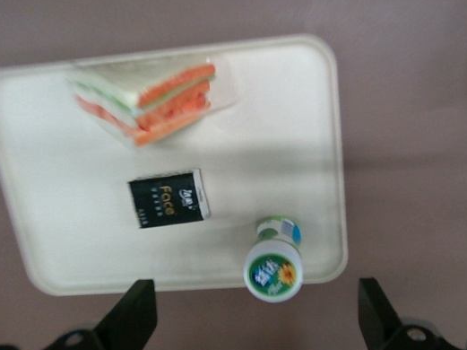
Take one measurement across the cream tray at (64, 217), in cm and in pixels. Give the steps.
Real size: about 39.1 cm
Opposite edges: (0, 177), (341, 156)
Apparent size = sqrt((341 - 0)^2 + (177 - 156)^2) = 342 px
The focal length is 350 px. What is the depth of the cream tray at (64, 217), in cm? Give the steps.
Depth = focal length * real size / apparent size = 350 * 39.1 / 342 = 40.0 cm
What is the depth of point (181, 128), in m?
0.371
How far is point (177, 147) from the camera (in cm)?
37.7
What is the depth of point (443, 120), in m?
0.354
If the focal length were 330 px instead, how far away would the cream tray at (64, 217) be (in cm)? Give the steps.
Depth = focal length * real size / apparent size = 330 * 39.1 / 342 = 37.7 cm
